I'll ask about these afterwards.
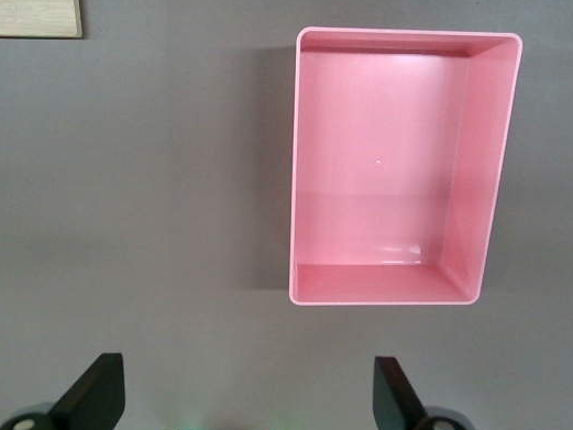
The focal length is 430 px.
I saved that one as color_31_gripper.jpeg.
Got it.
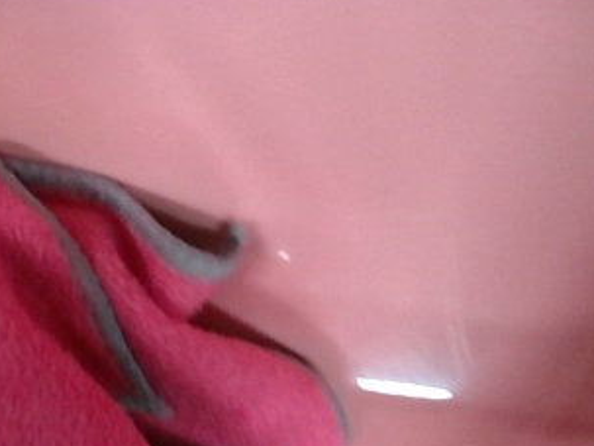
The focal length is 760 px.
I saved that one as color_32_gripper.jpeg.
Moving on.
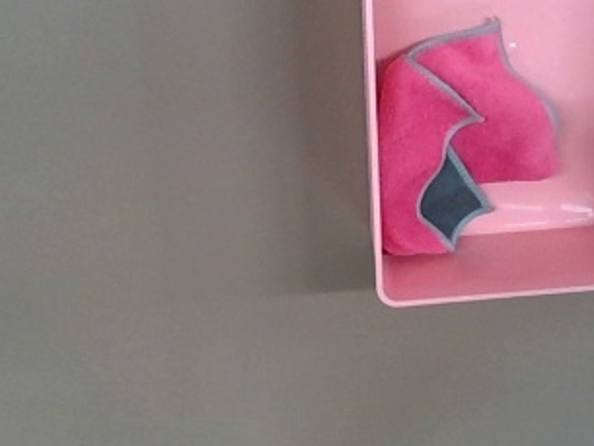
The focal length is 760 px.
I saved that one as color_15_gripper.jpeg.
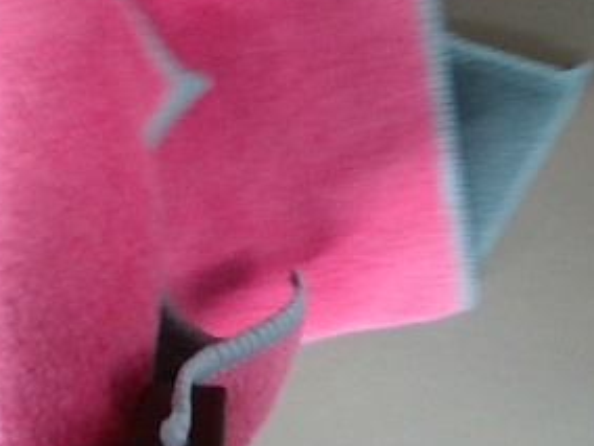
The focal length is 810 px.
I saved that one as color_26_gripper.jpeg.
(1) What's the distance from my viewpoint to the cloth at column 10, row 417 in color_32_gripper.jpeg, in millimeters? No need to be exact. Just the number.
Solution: 146
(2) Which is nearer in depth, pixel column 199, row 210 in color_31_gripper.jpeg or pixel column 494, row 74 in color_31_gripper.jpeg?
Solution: pixel column 494, row 74 in color_31_gripper.jpeg
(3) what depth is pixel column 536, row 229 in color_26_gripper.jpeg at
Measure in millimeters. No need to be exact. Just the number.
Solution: 255
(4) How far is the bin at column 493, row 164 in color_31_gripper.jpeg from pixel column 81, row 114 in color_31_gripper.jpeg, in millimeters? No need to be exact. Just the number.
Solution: 515
